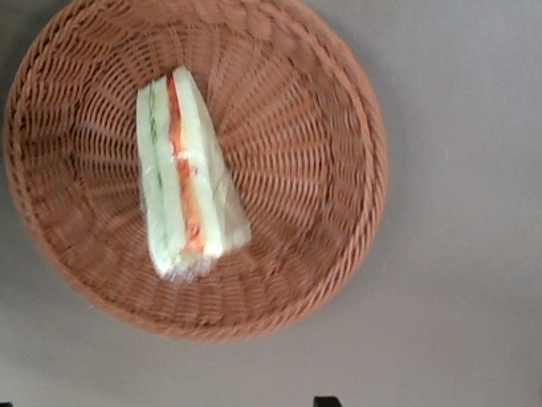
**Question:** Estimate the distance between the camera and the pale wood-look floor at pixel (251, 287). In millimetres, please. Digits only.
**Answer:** not found

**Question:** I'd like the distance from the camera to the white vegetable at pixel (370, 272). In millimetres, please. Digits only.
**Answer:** not in frame

